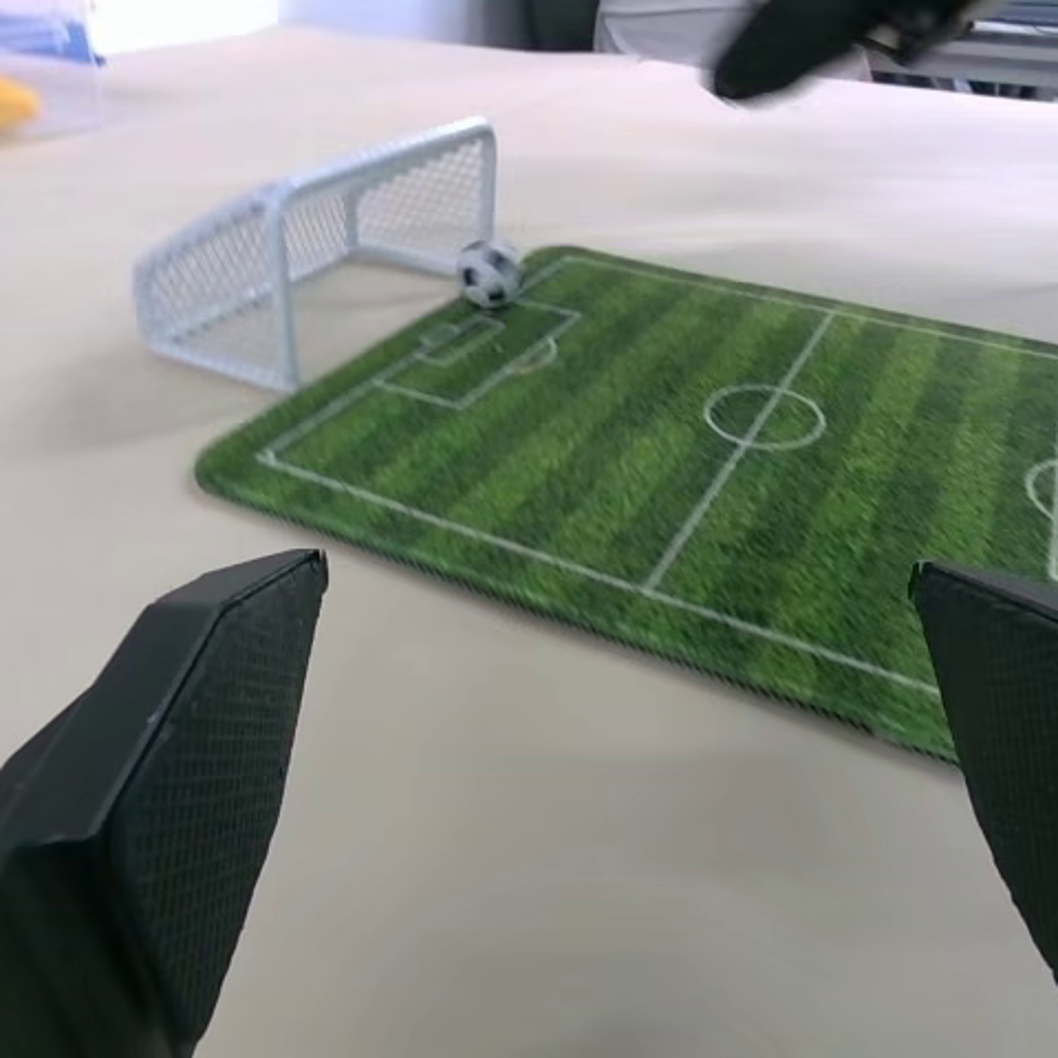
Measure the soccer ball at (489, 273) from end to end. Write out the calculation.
Actual size ≈ 2.4 cm
Endpoints: (489, 243), (489, 309)
Apparent size = 309 − 243 = 66 px
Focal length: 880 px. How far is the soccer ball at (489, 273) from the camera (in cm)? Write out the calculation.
Depth = focal length × actual size / apparent size = 880 × 2.4 / 66 = 32.0 cm
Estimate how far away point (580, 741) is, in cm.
15.3
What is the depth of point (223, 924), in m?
0.073
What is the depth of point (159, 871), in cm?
6.3
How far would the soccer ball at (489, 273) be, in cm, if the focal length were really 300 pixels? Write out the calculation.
Depth = focal length × actual size / apparent size = 300 × 2.4 / 66 = 10.9 cm
